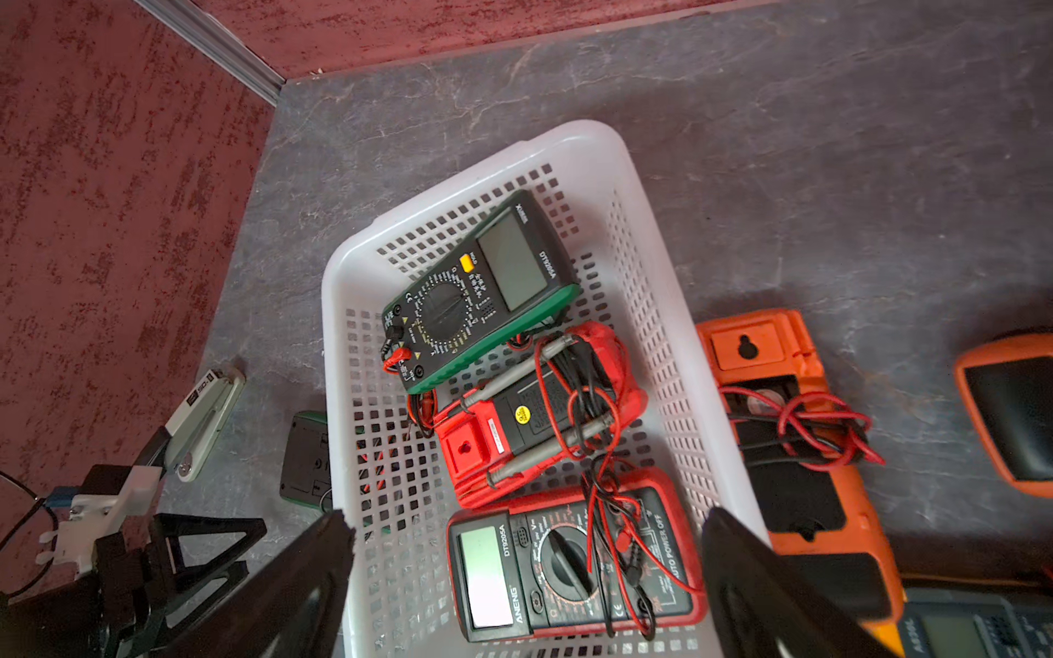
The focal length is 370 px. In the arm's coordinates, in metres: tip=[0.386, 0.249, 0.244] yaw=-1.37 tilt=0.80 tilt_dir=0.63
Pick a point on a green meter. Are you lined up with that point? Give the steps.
Green meter: pixel (483, 290)
Going straight down, the gripper lands at: (628, 461)
Offset right in the image: about -0.090 m
Offset up in the image: about 0.116 m
Image right, in the arm's axes = (cos(yaw), sin(yaw)) = (cos(-1.37), sin(-1.37)) = (0.199, -0.980)
Image up, in the arm's axes = (-sin(yaw), cos(yaw)) = (0.980, 0.199)
Move = offset right * image right + offset up * image up = -0.090 * (0.199, -0.980) + 0.116 * (0.980, 0.199) = (0.096, 0.111) m
Goal = tip + move = (0.386, 0.249) + (0.096, 0.111) = (0.482, 0.360) m
Length of the move = sqrt(0.096^2 + 0.111^2) = 0.147 m
Lined up (within 0.02 m)? 0.147 >= 0.02, so no
